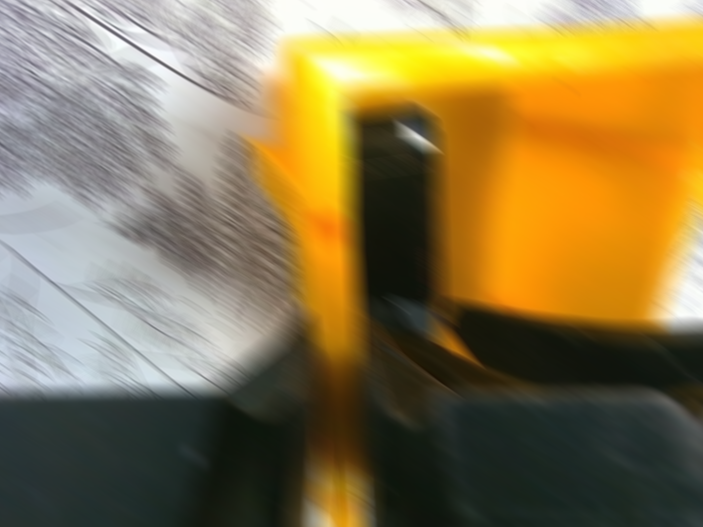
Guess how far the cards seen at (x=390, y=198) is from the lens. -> roughly 165 mm
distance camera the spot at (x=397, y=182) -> roughly 163 mm
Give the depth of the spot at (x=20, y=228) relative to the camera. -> roughly 135 mm
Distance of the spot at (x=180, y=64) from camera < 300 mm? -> yes
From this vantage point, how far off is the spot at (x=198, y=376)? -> roughly 181 mm
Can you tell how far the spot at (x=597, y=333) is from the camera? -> roughly 142 mm
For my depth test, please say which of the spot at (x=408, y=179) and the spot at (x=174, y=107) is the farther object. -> the spot at (x=408, y=179)
